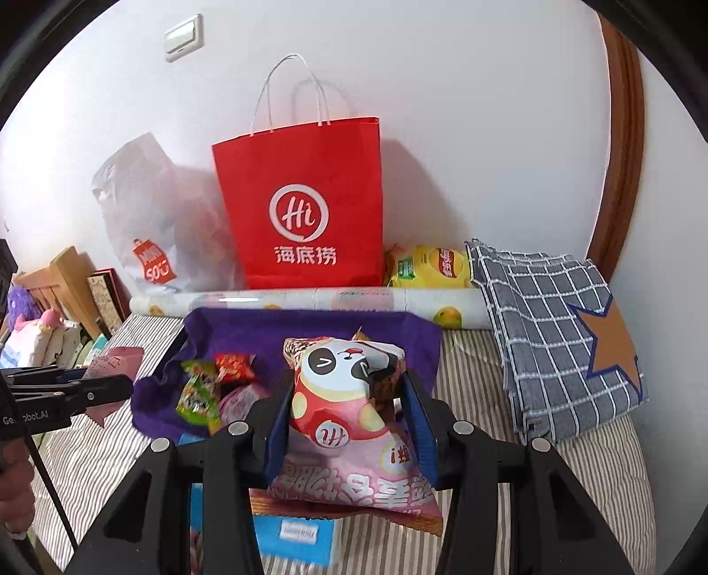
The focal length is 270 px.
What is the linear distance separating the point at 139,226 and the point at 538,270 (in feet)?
2.135

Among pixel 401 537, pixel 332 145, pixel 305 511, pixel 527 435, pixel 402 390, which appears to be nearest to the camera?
pixel 305 511

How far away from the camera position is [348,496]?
72 mm

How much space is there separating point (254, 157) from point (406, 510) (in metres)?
0.373

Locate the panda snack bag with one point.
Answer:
[349, 398]

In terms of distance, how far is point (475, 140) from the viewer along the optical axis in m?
0.339

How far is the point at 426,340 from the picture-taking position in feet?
1.073

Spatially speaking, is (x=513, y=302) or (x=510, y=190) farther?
(x=510, y=190)

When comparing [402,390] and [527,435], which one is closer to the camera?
[402,390]

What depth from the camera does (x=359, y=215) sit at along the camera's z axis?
1.087 feet

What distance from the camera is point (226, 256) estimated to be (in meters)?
0.432

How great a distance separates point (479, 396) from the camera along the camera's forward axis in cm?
28.4

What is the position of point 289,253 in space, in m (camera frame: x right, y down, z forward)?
(-0.089, -0.079, 0.390)

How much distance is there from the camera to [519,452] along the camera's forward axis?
0.210ft

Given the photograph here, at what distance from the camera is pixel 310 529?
0.140m

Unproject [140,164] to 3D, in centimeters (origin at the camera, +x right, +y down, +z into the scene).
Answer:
(-31.3, -21.3, 27.4)

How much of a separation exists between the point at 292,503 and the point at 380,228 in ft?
1.045

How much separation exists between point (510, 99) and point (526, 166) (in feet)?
0.395
